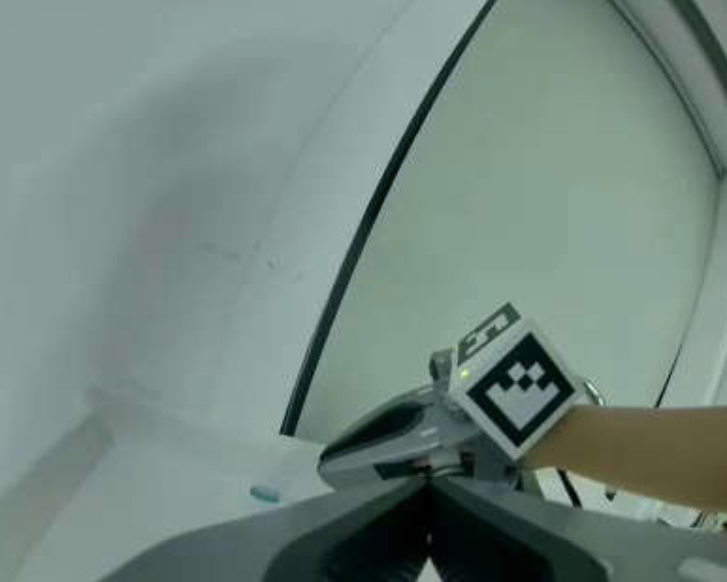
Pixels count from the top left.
> Which is nearer in depth, the spot at pixel (488, 405) or the spot at pixel (296, 306)? Use a full sentence.
For the spot at pixel (488, 405) versus the spot at pixel (296, 306), closer to the camera is the spot at pixel (488, 405).
> Check whether the distance from the camera to the spot at pixel (258, 289) exceeds 200 millimetres. Return a boolean.
true
> Are the camera and the spot at pixel (588, 339) separated by more than 300 millimetres? Return a boolean.
true
> Please determine how far apart the spot at pixel (695, 326) and the spot at pixel (334, 307) are. Report lengths in millimetres. Use a full sentence.
The 3D distance between the spot at pixel (695, 326) and the spot at pixel (334, 307) comes to 1662 millimetres.
> Work out how far the spot at pixel (345, 417) is from the camera's viewpoint. Report lengths in millimetres. Use a full sentence.
The distance between the lens and the spot at pixel (345, 417) is 519 millimetres.
> Are the camera and the spot at pixel (695, 326) separated by more than 400 millimetres? Return a boolean.
true
> In three-dimensional space, how far apart are the spot at pixel (345, 417) and the spot at pixel (296, 306), in millimetres? Use a full sentence.
The distance of the spot at pixel (345, 417) from the spot at pixel (296, 306) is about 289 millimetres.
